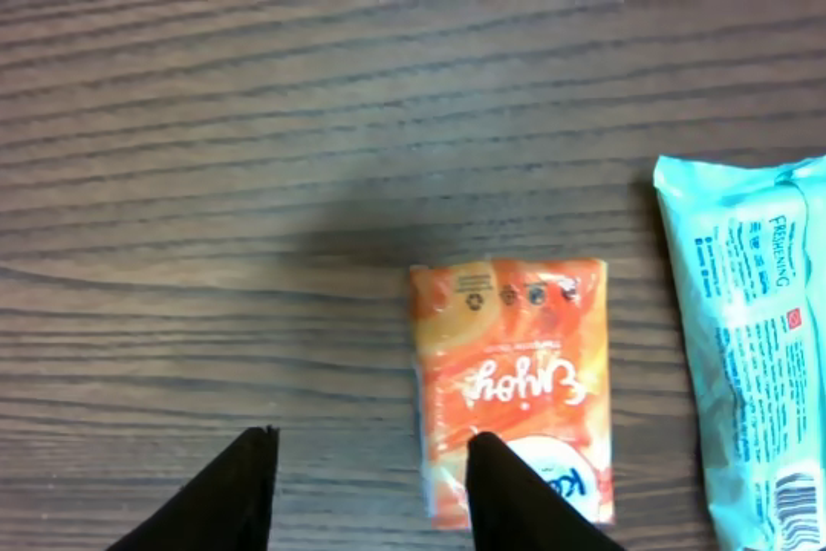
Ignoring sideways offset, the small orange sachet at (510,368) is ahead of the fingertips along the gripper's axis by 40 mm.
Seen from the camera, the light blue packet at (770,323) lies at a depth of 133 mm.
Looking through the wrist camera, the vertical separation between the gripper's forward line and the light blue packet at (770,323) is 4 mm up.
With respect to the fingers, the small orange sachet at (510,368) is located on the right.
